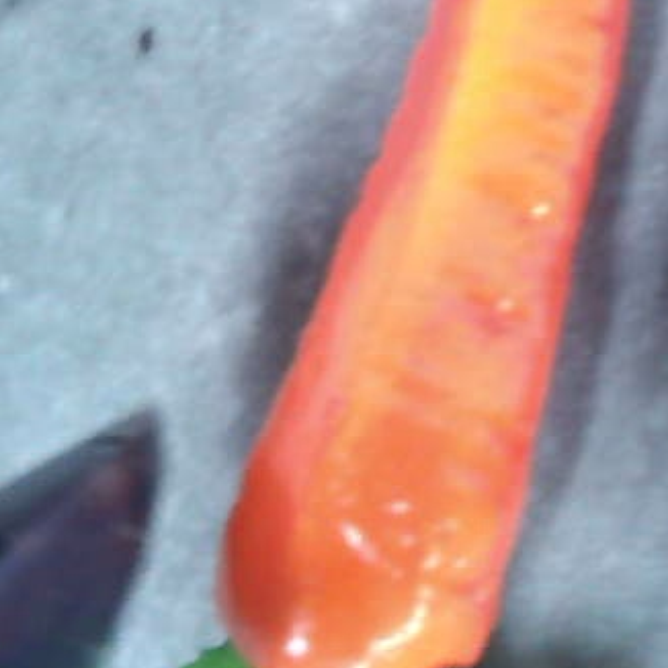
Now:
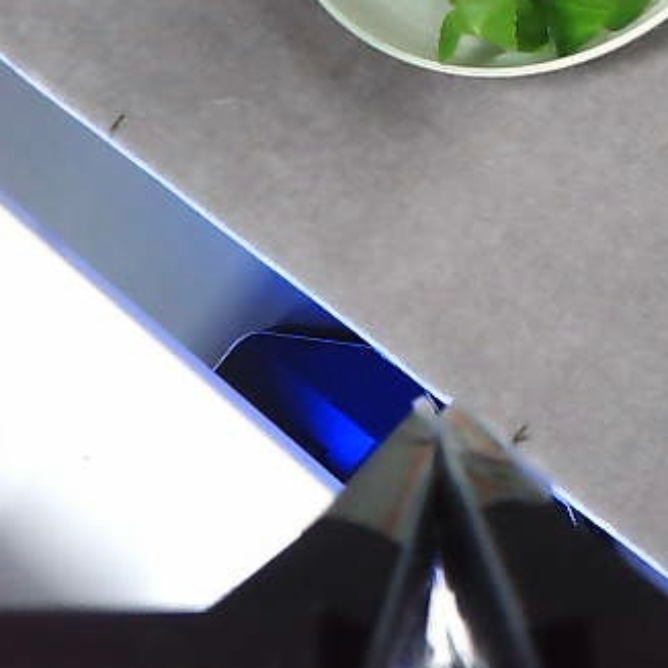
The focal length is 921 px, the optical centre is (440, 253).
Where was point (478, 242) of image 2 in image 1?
out of view
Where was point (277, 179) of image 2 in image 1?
out of view
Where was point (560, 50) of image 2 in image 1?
out of view
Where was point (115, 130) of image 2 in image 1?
out of view
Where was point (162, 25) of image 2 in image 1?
out of view
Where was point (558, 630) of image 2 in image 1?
on the gripper
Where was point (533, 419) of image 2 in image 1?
out of view
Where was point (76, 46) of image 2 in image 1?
out of view
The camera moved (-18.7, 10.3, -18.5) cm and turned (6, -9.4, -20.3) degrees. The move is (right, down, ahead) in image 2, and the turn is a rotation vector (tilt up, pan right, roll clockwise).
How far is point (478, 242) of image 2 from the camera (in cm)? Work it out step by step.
In image 1: out of view, so can't triangulate
Estimated depth ≈ 35.8 cm
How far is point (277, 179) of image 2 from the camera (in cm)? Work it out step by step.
In image 1: out of view, so can't triangulate
Estimated depth ≈ 37.9 cm
